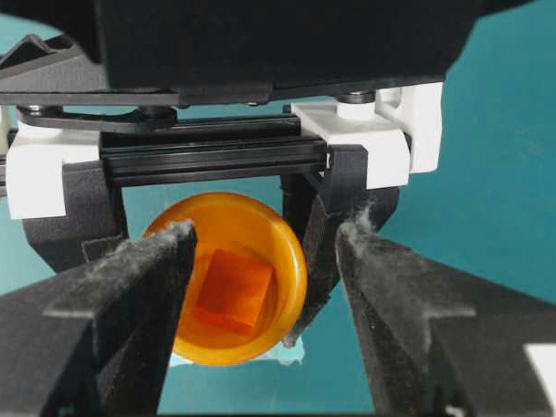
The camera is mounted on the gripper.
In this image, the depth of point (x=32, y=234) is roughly 15.5 centimetres.
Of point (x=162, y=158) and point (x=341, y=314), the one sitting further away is point (x=341, y=314).
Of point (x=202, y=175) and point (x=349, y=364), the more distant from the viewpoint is point (x=349, y=364).
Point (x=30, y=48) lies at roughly 16.1 centimetres from the camera.
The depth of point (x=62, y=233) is 15.6 centimetres.
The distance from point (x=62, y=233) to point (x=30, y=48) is 5.1 centimetres.
